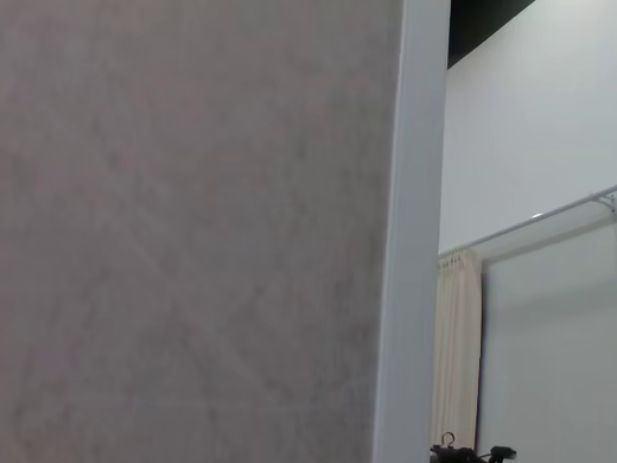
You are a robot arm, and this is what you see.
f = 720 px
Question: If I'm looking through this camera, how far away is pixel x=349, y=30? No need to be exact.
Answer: Roughly 78cm

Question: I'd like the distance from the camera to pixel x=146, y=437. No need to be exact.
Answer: Roughly 60cm

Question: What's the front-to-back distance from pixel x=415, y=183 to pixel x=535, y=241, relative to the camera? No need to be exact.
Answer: Roughly 253cm

